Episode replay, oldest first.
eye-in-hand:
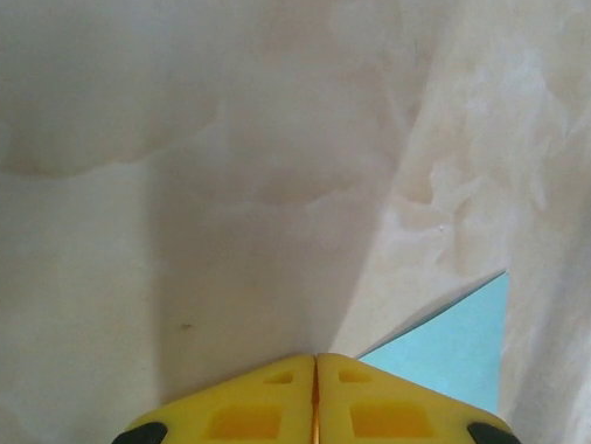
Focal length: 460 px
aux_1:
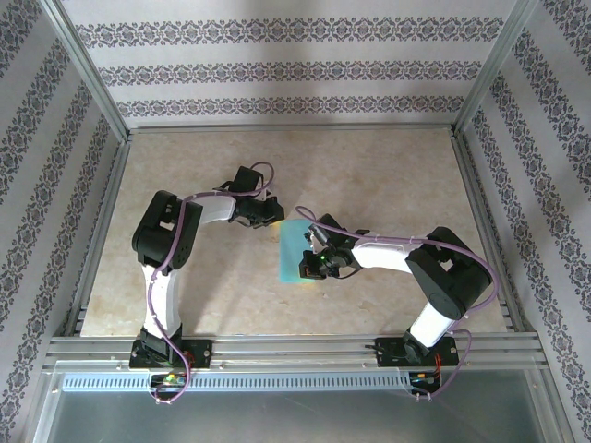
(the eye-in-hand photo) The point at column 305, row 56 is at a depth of 78 mm.
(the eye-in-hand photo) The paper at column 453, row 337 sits 131 mm from the camera.
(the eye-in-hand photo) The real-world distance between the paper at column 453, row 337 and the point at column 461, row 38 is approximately 81 mm.
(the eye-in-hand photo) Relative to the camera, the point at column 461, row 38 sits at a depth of 105 mm.
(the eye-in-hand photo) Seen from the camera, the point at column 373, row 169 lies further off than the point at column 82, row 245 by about 33 mm.
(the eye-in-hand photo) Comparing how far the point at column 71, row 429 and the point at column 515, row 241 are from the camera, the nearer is the point at column 71, row 429.
